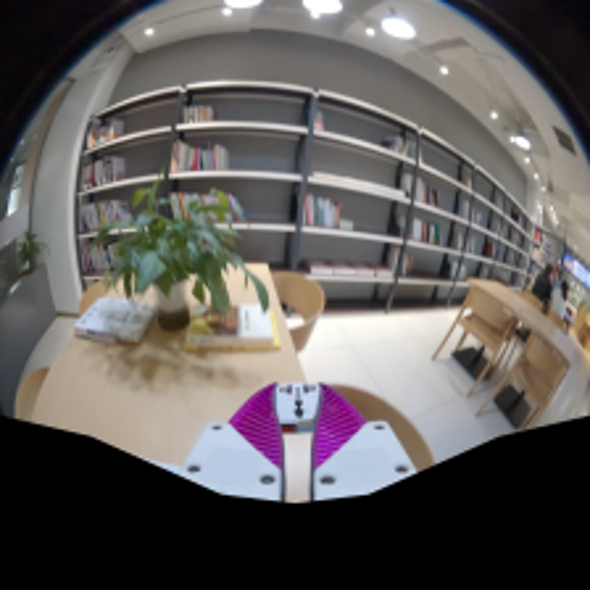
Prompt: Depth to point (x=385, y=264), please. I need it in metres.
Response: Somewhere near 2.44 m.

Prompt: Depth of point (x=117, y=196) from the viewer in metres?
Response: Its depth is about 1.52 m.

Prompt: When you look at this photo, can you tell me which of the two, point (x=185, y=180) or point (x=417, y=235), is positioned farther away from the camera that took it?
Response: Point (x=417, y=235) is farther.

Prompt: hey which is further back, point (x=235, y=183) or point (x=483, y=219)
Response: Point (x=483, y=219) is further away.

